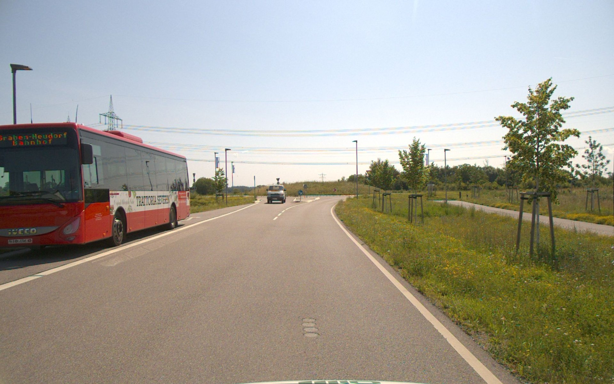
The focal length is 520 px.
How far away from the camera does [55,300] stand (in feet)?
23.3

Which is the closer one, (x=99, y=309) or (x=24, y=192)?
(x=99, y=309)

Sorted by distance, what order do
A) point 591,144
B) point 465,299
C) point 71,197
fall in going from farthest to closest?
point 591,144 → point 71,197 → point 465,299

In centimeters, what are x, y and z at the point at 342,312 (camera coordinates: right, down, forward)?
(38, 148, 648)

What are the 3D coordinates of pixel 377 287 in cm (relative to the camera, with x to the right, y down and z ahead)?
(103, 147, 807)

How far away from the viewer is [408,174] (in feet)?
86.3

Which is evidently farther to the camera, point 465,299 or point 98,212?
point 98,212

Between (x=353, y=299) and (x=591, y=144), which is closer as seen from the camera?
(x=353, y=299)

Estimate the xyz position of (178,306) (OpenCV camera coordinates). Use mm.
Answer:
(-1744, 1459, 6727)

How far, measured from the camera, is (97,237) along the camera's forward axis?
1261 centimetres

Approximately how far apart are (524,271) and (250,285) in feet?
14.4

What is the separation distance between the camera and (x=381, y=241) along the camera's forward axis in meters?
13.5

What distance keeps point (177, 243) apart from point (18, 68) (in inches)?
275

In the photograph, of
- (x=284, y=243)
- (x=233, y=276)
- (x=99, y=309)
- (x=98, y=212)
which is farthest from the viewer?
(x=284, y=243)

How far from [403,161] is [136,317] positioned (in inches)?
835

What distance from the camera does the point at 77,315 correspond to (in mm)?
6146

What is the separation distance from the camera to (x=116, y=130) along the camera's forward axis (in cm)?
1541

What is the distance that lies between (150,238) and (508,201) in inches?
1505

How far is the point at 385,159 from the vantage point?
3936cm

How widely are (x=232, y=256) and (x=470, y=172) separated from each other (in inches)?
2279

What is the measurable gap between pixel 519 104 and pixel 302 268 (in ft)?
23.7

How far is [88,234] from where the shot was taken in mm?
12092

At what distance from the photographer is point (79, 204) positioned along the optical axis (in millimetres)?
11720
